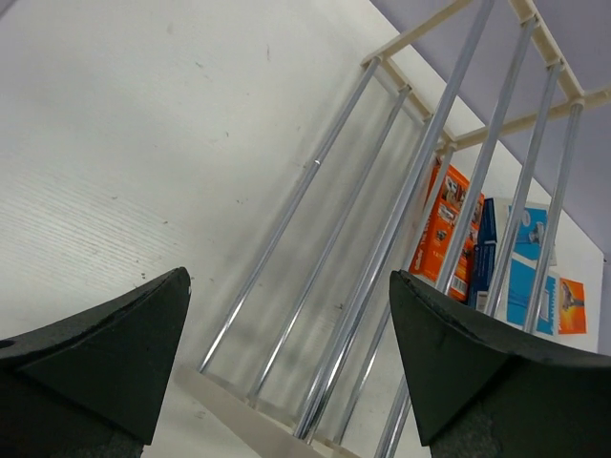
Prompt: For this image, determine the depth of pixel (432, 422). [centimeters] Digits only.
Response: 10.1

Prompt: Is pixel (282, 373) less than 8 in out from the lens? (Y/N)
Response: N.

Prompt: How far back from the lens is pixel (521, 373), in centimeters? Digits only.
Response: 6.0

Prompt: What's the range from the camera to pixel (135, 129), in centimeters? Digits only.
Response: 33.2

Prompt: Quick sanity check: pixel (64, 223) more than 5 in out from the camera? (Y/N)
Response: Y.

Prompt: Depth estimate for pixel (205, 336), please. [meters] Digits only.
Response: 0.346

